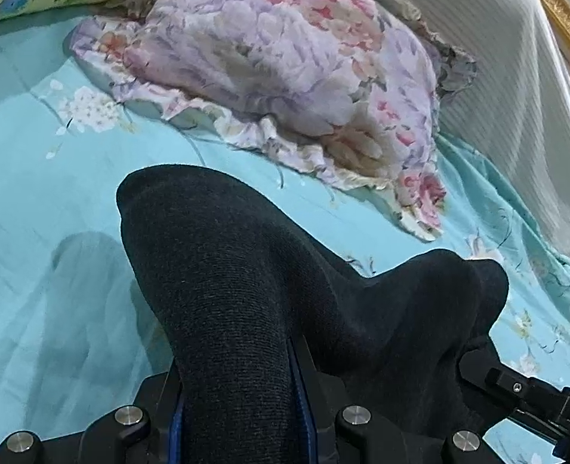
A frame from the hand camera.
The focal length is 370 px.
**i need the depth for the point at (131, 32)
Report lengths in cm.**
Maybe 30.1 centimetres.

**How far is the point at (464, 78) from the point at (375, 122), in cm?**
Roughly 21.9 centimetres in a straight line.

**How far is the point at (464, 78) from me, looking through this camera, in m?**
About 0.467 metres from the camera.

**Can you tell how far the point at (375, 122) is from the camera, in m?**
Maybe 0.382 metres.

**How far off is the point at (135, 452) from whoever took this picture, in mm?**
It's about 68 millimetres away.

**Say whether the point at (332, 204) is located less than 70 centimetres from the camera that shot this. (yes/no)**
yes

